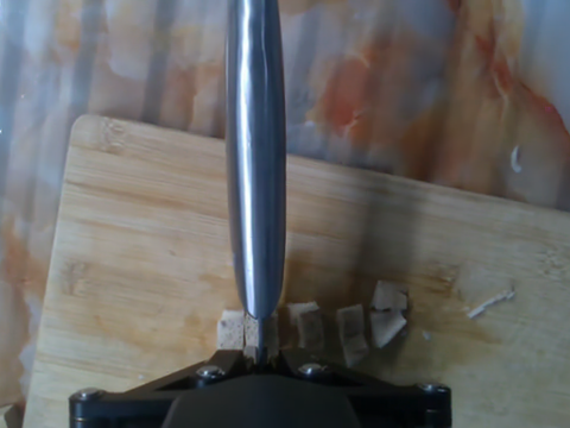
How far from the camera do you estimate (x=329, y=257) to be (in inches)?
11.57

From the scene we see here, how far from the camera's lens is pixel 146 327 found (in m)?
0.295

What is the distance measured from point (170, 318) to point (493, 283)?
178 millimetres

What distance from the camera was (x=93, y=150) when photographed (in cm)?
28.3

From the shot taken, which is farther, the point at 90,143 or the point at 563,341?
the point at 563,341

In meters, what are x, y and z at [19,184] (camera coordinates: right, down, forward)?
(-0.150, -0.016, 0.301)

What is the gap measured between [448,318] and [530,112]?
0.123 metres

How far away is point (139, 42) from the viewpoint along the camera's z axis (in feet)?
0.965

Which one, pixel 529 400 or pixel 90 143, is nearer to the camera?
pixel 90 143

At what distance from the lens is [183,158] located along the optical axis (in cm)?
28.5

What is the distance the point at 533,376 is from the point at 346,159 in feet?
0.523

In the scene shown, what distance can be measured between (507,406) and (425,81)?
187mm

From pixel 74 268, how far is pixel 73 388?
0.068 metres

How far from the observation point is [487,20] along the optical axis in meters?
0.299

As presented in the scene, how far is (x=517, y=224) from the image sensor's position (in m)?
0.295

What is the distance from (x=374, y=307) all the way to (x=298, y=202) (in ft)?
0.231

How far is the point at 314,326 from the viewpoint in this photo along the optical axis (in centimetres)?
28.6

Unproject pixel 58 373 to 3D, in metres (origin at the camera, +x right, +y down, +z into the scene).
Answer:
(-0.125, 0.088, 0.296)

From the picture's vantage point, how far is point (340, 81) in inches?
11.80

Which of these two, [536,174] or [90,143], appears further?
[536,174]

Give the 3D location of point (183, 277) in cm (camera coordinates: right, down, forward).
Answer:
(-5.6, 3.5, 29.2)
